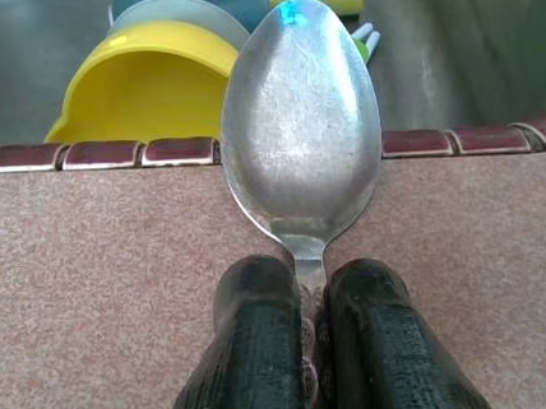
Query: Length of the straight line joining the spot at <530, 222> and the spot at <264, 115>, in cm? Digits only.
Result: 6
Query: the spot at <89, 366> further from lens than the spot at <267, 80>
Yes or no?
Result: no
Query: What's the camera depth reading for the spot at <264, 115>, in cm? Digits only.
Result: 12
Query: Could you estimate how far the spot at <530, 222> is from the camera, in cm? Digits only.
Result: 11
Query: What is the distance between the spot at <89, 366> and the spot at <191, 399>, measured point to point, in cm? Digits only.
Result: 4
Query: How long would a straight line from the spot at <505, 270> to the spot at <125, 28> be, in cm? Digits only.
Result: 20
